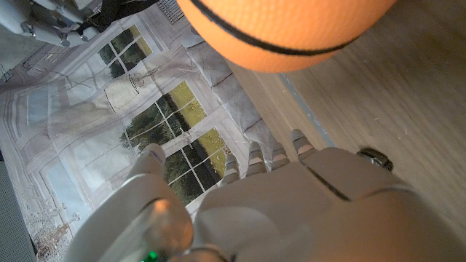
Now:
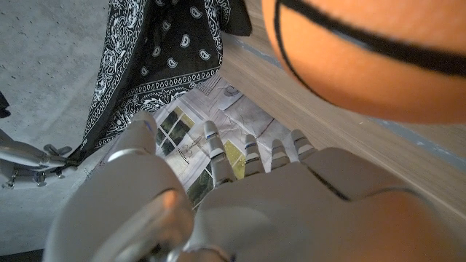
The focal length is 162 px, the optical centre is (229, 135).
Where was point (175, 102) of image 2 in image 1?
[133, 19]
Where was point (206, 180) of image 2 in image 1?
[154, 113]
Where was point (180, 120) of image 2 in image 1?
[136, 43]
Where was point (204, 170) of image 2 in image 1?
[154, 104]
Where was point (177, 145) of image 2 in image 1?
[128, 70]
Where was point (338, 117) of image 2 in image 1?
[271, 82]
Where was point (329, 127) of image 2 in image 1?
[266, 91]
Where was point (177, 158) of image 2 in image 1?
[126, 84]
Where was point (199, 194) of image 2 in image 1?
[144, 125]
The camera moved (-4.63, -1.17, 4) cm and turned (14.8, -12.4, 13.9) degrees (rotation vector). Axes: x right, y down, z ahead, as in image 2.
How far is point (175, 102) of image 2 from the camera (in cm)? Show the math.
Same point in image 1: (133, 19)
Lens distortion: small, but non-square pixels can throw off triangulation
Estimated depth ≈ 79.7 cm
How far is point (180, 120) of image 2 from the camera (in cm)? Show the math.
Same point in image 1: (136, 43)
Lens distortion: small, but non-square pixels can throw off triangulation
Estimated depth ≈ 73.7 cm
